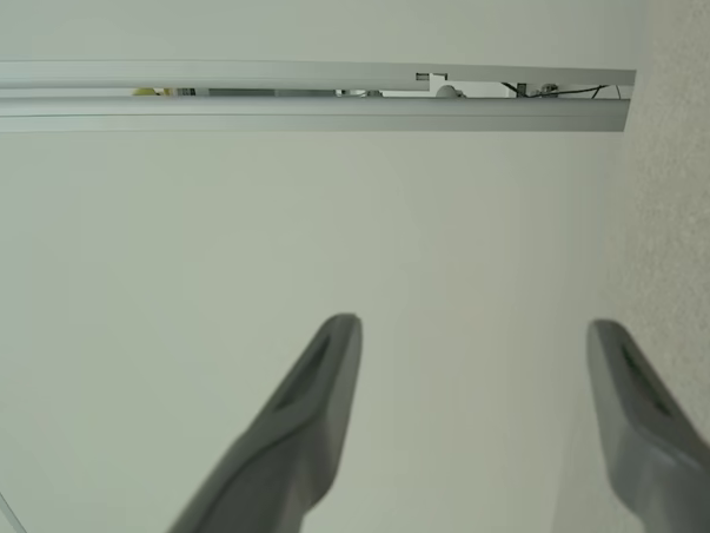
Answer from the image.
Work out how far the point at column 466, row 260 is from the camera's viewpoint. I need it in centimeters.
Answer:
75.3 centimeters
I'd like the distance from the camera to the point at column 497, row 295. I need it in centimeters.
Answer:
77.4 centimeters
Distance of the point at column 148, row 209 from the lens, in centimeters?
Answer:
77.8 centimeters
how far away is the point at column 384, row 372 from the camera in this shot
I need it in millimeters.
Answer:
874 millimeters
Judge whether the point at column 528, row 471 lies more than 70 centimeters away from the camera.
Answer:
yes
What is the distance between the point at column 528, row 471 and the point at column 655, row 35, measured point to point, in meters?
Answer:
0.836 meters
